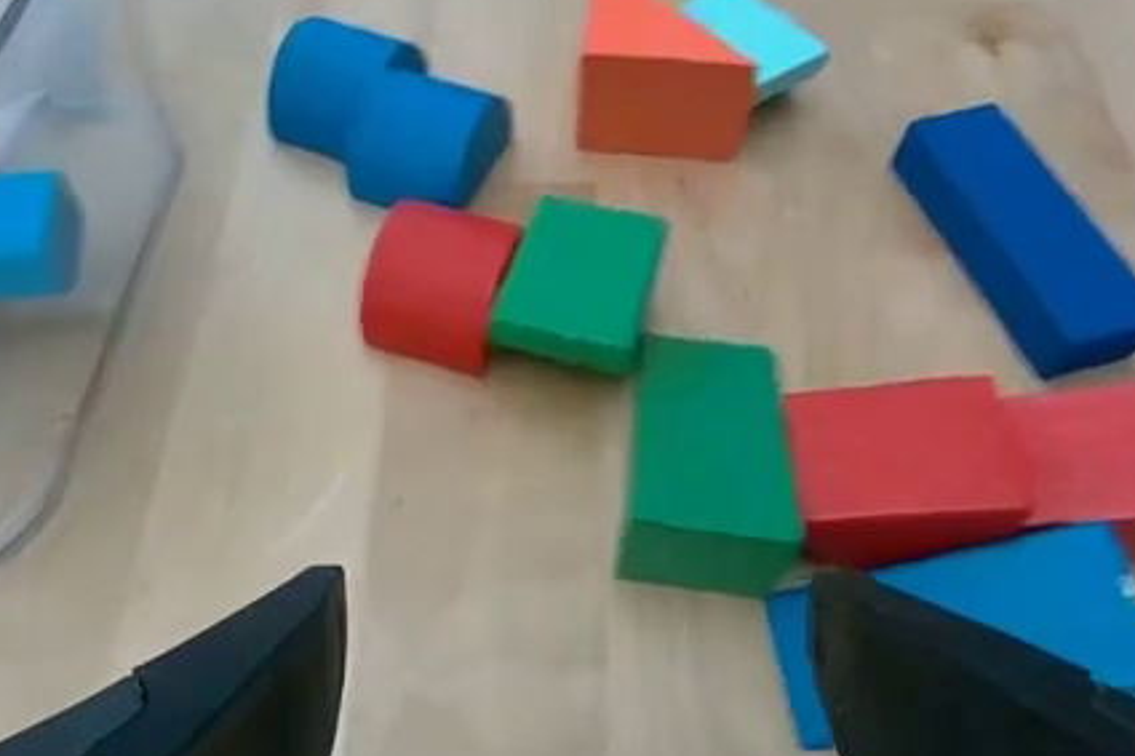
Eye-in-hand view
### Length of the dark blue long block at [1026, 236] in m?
0.073 meters

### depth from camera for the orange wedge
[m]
0.208 meters

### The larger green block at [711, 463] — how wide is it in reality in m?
0.029 meters

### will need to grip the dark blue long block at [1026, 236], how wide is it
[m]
0.029 meters

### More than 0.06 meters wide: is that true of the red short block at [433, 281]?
no

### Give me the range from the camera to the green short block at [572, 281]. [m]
0.181 meters

